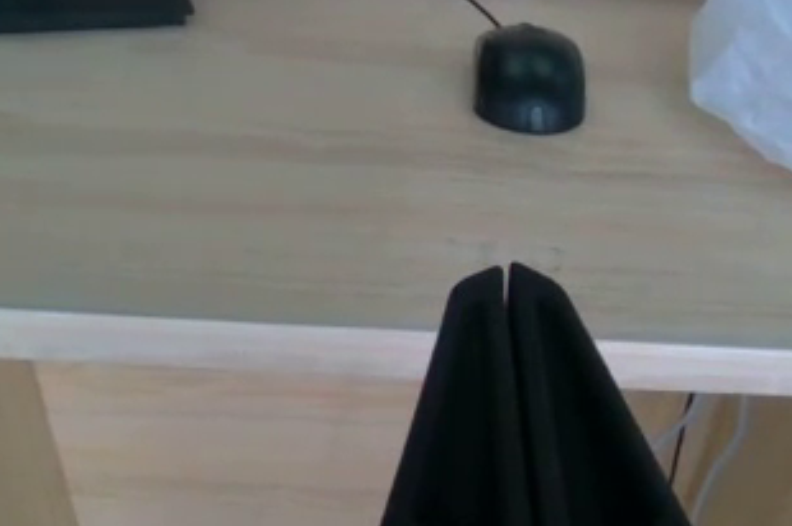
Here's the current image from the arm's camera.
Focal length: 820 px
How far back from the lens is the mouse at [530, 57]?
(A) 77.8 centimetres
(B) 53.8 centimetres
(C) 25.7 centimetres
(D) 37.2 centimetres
D
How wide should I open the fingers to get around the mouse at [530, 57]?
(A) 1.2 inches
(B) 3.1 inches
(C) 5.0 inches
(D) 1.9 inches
D
